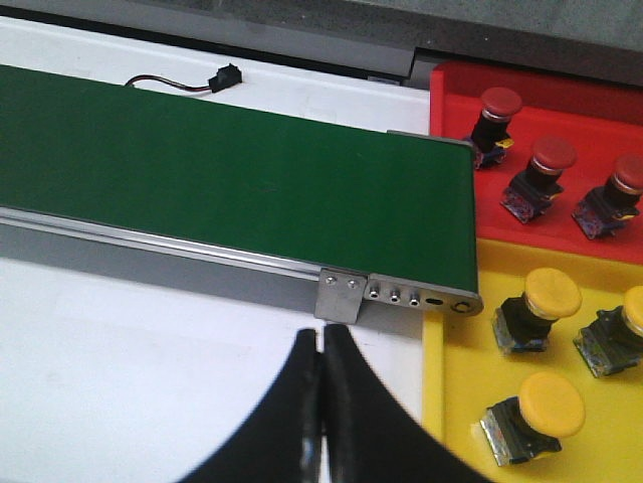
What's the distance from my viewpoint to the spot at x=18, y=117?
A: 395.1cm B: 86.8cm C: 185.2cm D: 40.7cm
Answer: D
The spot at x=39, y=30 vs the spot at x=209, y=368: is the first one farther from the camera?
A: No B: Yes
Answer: B
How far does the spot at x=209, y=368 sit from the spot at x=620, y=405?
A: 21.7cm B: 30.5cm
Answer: B
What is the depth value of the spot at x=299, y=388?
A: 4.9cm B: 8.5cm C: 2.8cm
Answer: B
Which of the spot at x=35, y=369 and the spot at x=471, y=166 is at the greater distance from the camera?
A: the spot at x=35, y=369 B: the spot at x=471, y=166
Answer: B
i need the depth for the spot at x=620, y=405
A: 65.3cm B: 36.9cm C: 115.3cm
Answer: B
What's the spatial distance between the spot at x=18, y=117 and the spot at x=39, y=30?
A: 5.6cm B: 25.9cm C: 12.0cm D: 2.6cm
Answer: B
